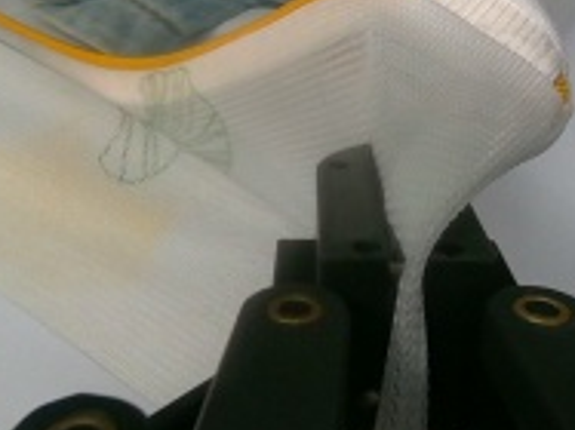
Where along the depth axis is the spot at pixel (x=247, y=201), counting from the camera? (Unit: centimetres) 18 cm
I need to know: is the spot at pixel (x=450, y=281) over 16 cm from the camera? no
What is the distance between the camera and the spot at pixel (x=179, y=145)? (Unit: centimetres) 19 cm
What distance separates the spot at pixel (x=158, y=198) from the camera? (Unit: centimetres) 19 cm
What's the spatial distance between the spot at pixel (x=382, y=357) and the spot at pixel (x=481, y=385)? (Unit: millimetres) 12 mm
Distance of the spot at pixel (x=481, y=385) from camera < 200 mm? yes
